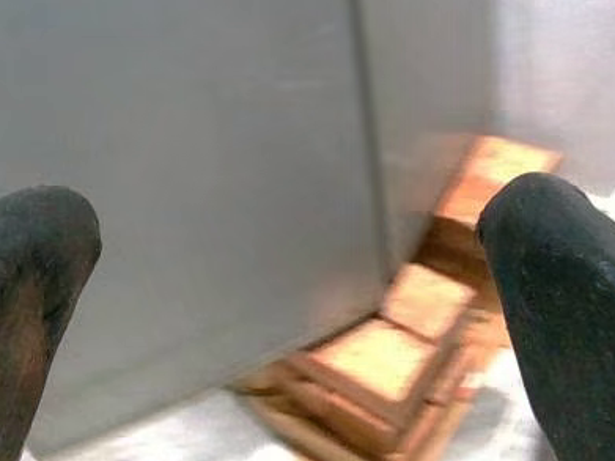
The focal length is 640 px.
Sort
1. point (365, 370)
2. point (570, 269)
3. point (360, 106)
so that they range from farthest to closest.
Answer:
point (365, 370) > point (360, 106) > point (570, 269)

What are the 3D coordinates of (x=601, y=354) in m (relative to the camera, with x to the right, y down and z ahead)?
(0.033, 0.014, 0.077)

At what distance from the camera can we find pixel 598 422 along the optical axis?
0.080 meters

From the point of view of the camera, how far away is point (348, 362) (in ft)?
2.485

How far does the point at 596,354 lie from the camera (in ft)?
0.257

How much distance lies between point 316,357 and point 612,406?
709 mm

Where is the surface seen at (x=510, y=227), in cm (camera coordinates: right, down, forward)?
(2.9, -0.1, 9.7)

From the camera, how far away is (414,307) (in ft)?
2.593

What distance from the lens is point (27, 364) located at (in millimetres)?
74

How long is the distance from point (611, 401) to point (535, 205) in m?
0.028

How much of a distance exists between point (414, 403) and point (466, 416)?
0.160 m

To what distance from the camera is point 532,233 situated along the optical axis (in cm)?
9.1

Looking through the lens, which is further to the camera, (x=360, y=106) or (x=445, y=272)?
(x=445, y=272)

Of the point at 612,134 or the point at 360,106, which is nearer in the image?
the point at 360,106

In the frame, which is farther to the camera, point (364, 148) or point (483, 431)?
point (483, 431)

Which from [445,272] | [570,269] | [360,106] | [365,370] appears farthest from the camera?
[445,272]

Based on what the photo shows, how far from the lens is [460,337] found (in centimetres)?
83.3

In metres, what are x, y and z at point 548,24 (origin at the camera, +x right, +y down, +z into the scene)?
(0.323, -0.280, 0.876)

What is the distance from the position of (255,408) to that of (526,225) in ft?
2.801

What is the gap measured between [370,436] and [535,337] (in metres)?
0.753

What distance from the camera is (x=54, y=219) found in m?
0.085

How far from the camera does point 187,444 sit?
3.024 feet

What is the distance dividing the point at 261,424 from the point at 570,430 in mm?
882
